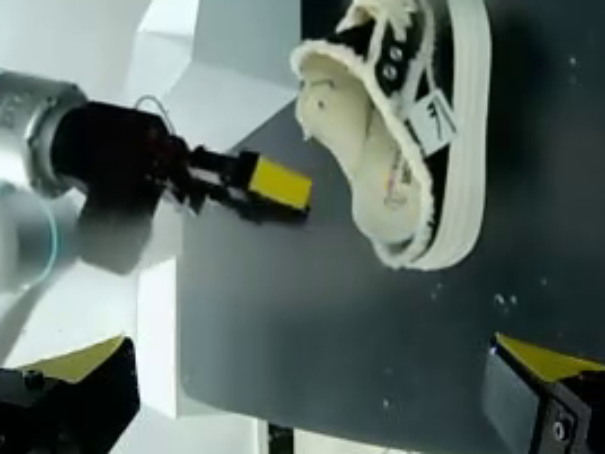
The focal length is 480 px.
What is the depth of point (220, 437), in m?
1.620
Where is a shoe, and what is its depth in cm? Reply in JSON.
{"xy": [393, 89], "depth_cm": 29.9}
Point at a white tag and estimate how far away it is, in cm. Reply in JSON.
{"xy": [430, 116], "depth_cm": 30.2}
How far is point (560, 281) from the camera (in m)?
0.257
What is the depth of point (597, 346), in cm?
22.7
